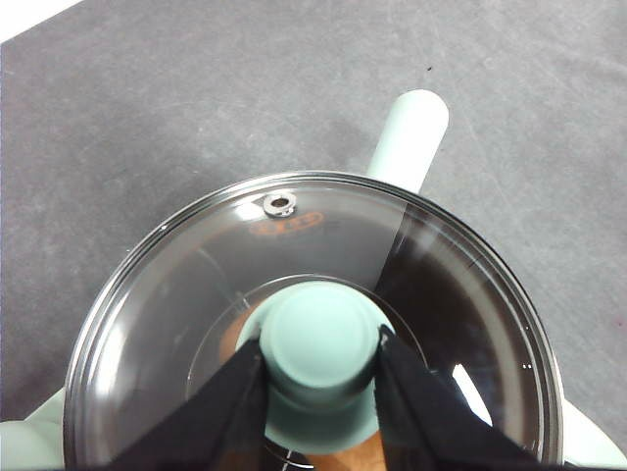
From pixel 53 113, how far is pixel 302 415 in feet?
1.19

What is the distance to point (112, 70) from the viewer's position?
38.9 cm

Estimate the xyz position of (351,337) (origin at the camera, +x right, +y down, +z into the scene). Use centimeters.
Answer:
(0.7, 2.5, 11.0)

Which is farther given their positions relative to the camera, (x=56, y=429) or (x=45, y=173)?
(x=45, y=173)

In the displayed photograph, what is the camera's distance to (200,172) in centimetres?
34.9

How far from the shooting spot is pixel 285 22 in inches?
16.77

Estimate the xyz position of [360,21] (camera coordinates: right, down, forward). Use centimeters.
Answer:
(3.8, -20.8, 43.2)

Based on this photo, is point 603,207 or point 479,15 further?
point 479,15

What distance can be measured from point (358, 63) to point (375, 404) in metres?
0.37

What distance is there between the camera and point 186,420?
0.258ft

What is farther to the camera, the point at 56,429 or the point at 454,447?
the point at 56,429

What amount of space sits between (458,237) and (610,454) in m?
0.15

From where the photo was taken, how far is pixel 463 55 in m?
0.42

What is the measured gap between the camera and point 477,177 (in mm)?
361

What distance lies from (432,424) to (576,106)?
411 millimetres

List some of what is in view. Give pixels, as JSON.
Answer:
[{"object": "glass lid", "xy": [186, 286]}]

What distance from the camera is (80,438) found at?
136mm

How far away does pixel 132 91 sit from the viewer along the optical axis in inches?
14.93
